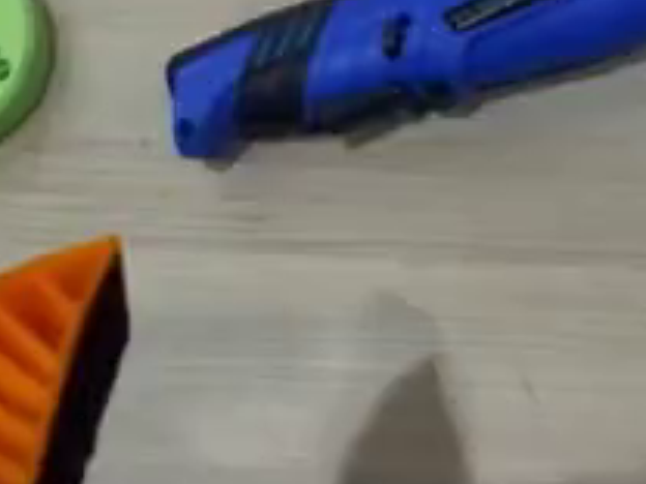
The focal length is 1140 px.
**Please identify which of point (100,116) and the screwdriver seen at (433,29) is nearest the camera.**
It's the screwdriver seen at (433,29).

**For this image, is point (361,367) less than 1000 mm away from the camera? Yes or no?**
yes

**Compute the depth of point (395,429) in camera coordinates. Use mm.**
Maybe 414 mm.

